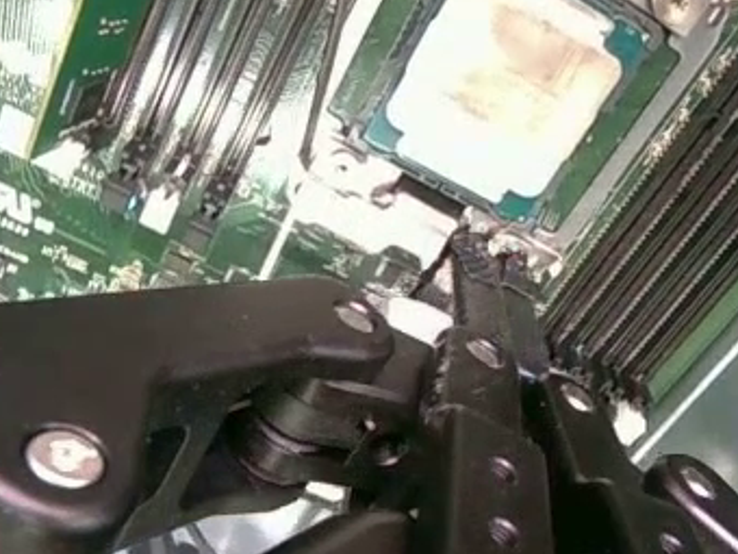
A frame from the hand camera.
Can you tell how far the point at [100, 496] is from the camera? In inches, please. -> Roughly 2.7 in from the viewpoint.
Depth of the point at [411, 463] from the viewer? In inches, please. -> That's 3.8 in.
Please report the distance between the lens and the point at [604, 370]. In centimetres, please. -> 23.3 cm, roughly.
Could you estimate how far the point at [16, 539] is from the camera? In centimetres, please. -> 6.5 cm, roughly.
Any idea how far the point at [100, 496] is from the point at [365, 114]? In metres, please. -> About 0.151 m, straight-line.
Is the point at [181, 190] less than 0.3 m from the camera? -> yes
